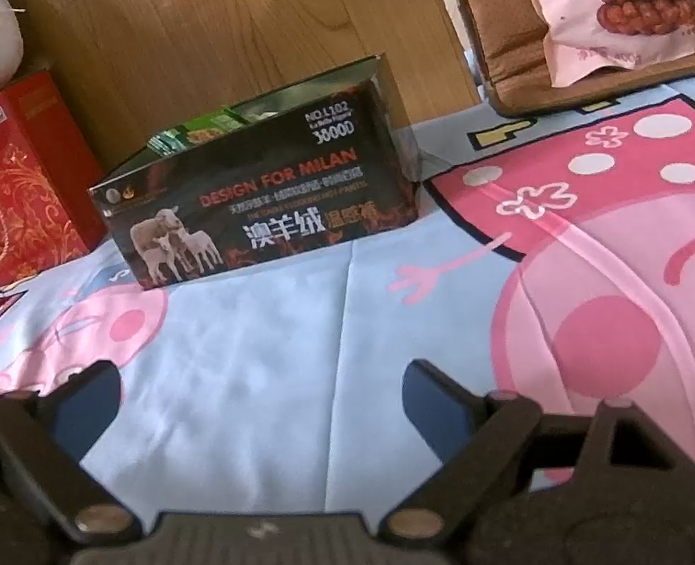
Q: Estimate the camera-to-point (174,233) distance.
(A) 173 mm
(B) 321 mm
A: B
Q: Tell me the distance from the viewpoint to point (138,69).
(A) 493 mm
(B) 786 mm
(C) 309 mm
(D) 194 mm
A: A
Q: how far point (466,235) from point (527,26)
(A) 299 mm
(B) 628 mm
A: A
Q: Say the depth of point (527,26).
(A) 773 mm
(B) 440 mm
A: B
